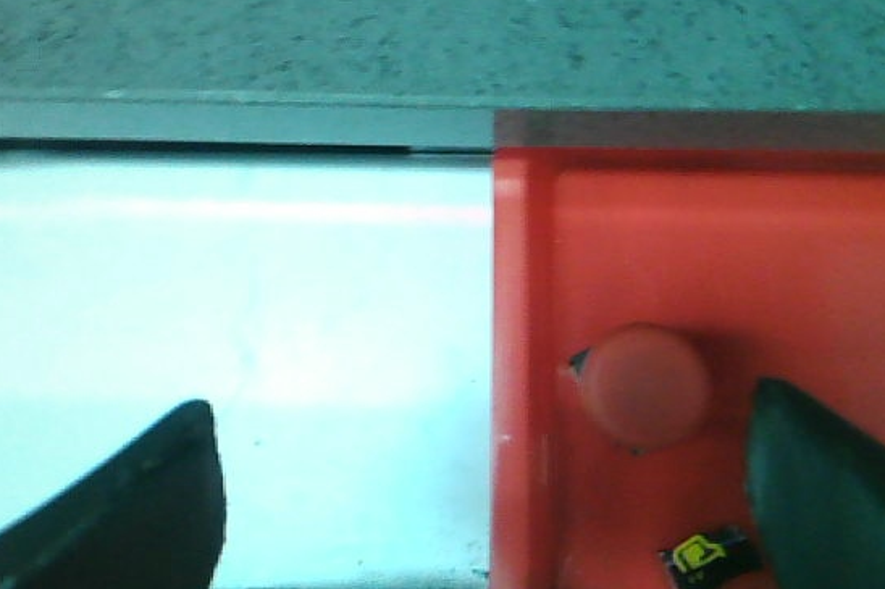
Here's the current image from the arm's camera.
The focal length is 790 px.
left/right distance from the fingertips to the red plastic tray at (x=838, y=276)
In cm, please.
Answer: right 13.6
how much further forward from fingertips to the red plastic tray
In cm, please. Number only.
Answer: 18.8
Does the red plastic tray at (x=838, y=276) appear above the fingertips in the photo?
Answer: yes
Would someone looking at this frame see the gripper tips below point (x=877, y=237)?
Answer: yes
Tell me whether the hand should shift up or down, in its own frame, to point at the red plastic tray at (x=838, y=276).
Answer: down
